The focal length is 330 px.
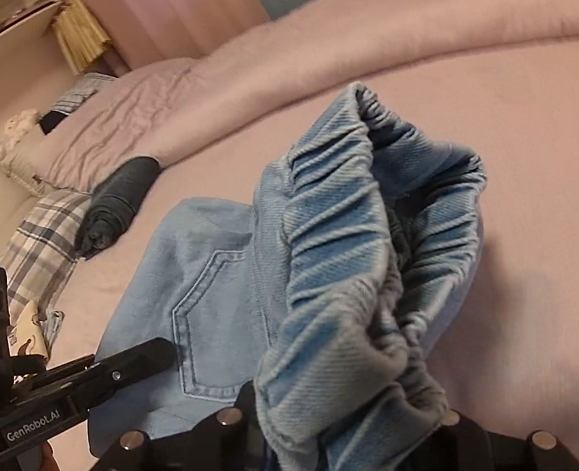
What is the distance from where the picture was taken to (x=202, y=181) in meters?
0.496

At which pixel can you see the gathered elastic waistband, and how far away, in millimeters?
(339, 254), 79 millimeters

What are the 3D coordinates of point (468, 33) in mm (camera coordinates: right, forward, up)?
(226, 346, 283)

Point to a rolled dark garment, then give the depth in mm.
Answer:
(115, 205), 571 mm

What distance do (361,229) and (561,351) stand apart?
0.439 feet

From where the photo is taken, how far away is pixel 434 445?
0.219 feet

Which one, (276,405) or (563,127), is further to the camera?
(563,127)

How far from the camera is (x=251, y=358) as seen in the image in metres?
0.188

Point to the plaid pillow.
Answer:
(43, 242)

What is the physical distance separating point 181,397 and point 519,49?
21.06 inches

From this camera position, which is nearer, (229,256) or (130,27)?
(229,256)

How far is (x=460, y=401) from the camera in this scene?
13.3cm

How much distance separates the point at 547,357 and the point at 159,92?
116.5 cm

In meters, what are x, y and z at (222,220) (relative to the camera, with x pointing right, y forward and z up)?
(-0.055, 0.272, 0.013)

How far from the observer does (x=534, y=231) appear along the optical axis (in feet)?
0.551

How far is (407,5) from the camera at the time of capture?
42.5 centimetres

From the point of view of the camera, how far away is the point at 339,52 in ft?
1.428

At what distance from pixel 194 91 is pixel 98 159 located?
329 millimetres

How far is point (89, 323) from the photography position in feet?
1.383

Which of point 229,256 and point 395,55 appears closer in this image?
point 229,256
